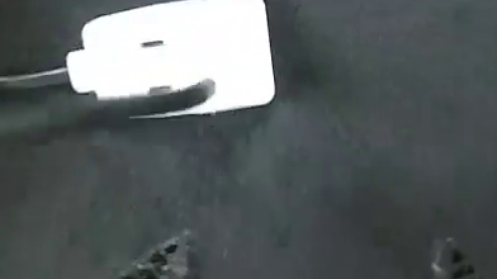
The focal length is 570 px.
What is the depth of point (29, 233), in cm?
19.0
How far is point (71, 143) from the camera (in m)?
0.179
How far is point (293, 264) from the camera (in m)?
0.195
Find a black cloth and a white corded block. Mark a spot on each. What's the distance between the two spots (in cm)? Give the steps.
Black cloth: pixel (463, 31), depth ≈ 17.0 cm
White corded block: pixel (170, 46), depth ≈ 16.3 cm
Difference in the image plane ≈ 8.6 cm
Depth difference = 17.0 - 16.3 = 0.7 cm
Straight-line distance = √(difference in the image plane² + depth difference²) = √(8.6² + 0.7²) = 8.6 cm
